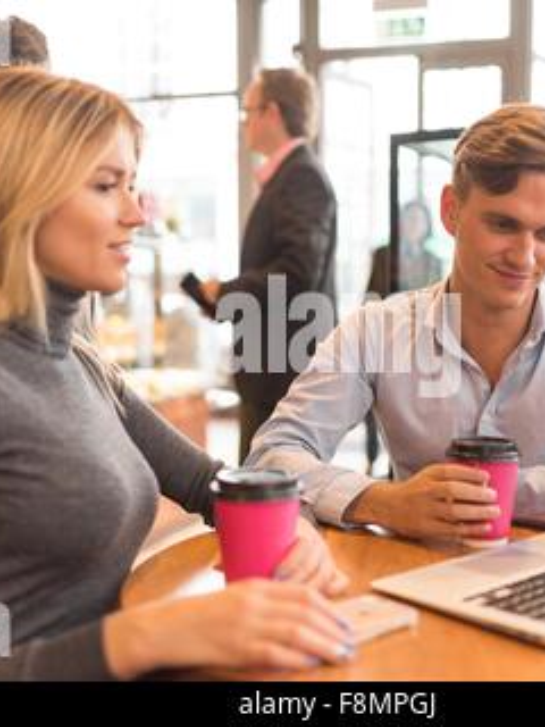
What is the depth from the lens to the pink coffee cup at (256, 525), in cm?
99.7
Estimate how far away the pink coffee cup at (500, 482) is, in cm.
119.0
